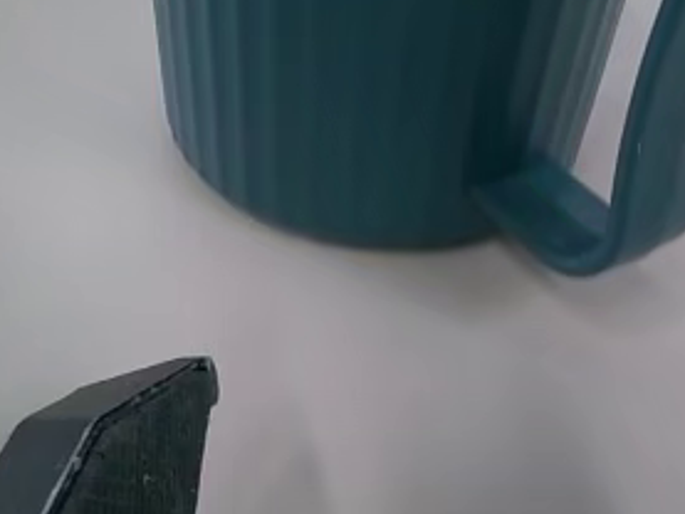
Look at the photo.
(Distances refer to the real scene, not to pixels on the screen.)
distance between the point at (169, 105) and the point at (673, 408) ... 4 inches
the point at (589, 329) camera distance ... 6 inches
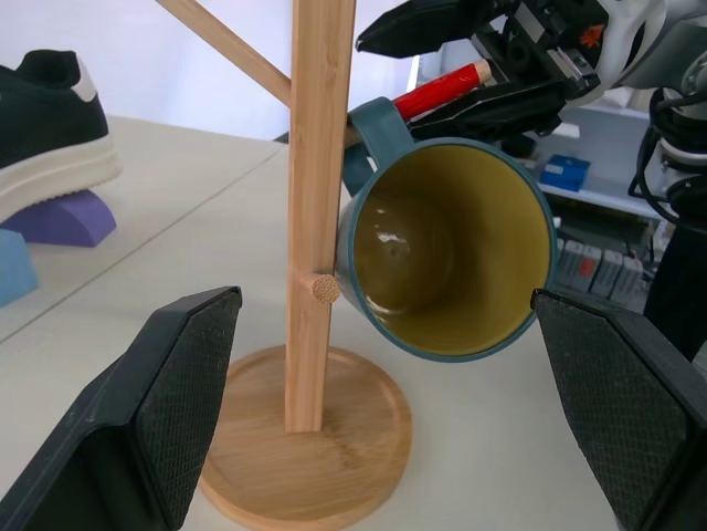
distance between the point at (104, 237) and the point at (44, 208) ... 2 inches
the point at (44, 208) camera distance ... 15 inches
